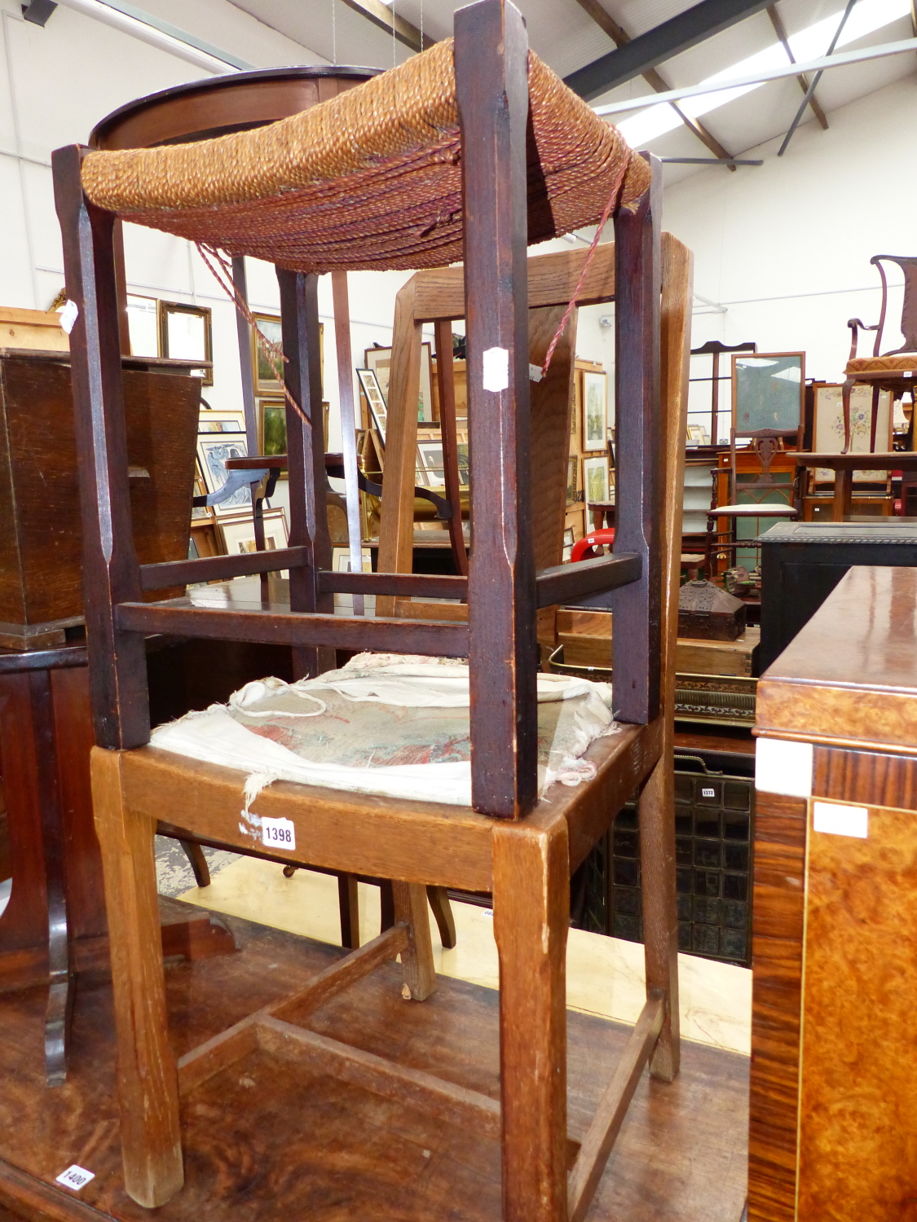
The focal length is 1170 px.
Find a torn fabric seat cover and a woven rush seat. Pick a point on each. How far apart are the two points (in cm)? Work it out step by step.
Torn fabric seat cover: at (381, 731), depth: about 93.2 cm
Woven rush seat: at (366, 176), depth: about 80.8 cm
Difference across the image: about 39.7 cm
Depth difference = 93.2 - 80.8 = 12.4 cm
Distance = sqrt(difference across the image^2 + depth difference^2) = sqrt(39.7^2 + 12.4^2) = 41.6 cm
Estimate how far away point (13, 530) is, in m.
1.170
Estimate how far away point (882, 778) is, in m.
0.725
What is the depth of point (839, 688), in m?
0.724
